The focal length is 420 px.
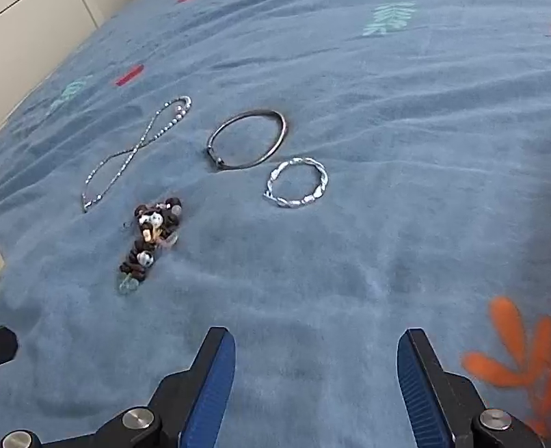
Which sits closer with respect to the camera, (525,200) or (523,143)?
(525,200)

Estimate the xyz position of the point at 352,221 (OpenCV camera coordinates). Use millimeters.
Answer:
(44, -1, 239)

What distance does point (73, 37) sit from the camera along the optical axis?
133.9cm

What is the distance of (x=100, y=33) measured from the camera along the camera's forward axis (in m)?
0.919

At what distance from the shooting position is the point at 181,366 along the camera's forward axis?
8.59 inches

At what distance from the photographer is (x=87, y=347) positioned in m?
0.256

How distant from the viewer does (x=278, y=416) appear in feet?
0.588

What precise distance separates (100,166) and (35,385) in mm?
224

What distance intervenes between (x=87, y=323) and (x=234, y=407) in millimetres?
139

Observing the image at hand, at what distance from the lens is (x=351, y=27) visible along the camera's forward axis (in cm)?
42.7

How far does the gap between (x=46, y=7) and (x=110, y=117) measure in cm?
116.5

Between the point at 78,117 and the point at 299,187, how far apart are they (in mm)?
376

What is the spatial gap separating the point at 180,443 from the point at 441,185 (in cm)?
21.0

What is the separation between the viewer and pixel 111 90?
20.91 inches

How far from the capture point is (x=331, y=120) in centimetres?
31.3

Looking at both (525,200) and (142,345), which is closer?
(525,200)

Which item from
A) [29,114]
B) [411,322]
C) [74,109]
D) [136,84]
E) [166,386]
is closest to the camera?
[166,386]

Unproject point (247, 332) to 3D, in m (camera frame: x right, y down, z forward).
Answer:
(-0.015, 0.057, 0.216)

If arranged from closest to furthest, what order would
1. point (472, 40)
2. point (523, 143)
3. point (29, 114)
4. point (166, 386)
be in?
1. point (166, 386)
2. point (523, 143)
3. point (472, 40)
4. point (29, 114)

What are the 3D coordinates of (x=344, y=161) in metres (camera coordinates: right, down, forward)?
(0.045, -0.041, 0.276)

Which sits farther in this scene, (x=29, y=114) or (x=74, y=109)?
(x=29, y=114)

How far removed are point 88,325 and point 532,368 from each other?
0.269 metres

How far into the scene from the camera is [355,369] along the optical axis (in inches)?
7.12
